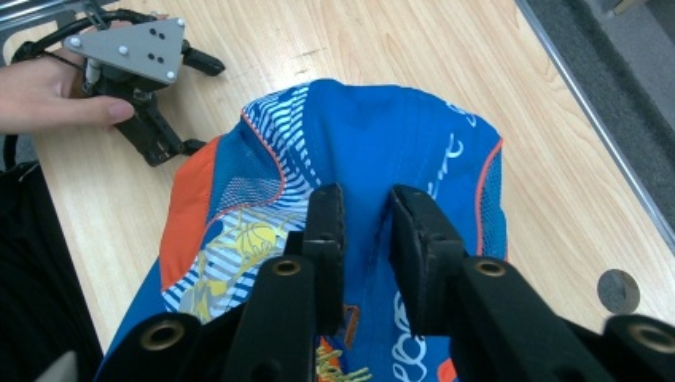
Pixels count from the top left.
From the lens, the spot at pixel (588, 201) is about 40.3cm away.
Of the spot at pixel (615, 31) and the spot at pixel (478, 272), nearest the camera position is the spot at pixel (478, 272).
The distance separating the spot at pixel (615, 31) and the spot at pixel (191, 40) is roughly 141.8cm.
